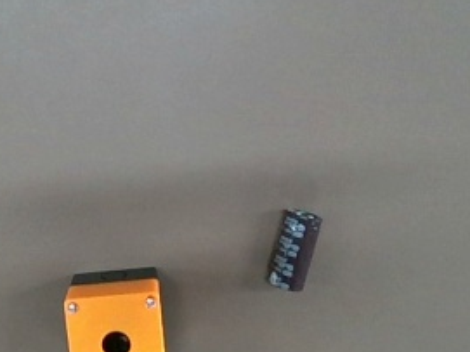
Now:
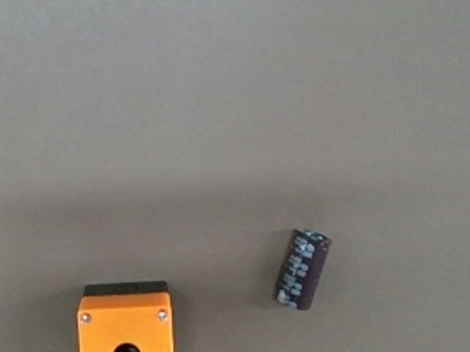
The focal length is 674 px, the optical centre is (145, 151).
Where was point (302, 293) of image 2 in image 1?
[294, 274]
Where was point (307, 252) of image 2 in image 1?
[298, 232]
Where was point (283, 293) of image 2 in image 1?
[275, 275]
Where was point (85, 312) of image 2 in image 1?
[72, 302]
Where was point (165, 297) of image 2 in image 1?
[153, 283]
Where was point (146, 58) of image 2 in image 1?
[125, 39]
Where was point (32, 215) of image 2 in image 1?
[16, 205]
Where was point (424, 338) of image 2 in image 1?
[421, 316]
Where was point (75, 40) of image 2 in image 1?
[52, 25]
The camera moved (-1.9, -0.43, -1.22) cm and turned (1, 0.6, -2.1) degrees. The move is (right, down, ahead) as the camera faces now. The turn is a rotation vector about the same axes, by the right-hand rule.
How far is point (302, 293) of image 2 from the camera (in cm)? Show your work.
In image 1: (294, 274)
Lens distortion: small
Without the rotation = (294, 274) rotated by (-1, -0.6, 2.1) degrees = (282, 291)
Disparity in x = 282 - 302 = -20 px
Pixels from centre = 282 - 145 = 137 px
Depth = (focal length × move right - pixels from centre × move ahead) / disparity = (674 × (-1.9) - 137 × (-1.22)) / (-20) = (-1280.6 - (-167.14)) / (-20) = -1113.46 / (-20) = 55.7 cm
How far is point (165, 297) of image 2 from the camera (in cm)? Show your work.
In image 1: (153, 283)
Lens distortion: small
Without the rotation = (153, 283) rotated by (-1, -0.6, 2.1) degrees = (141, 295)
Disparity in x = 141 - 165 = -24 px
Pixels from centre = 141 - 145 = -4 px
Depth = (focal length × move right - pixels from centre × move ahead) / disparity = (674 × (-1.9) - (-4) × (-1.22)) / (-24) = (-1280.6 - 4.88) / (-24) = -1285.48 / (-24) = 53.6 cm
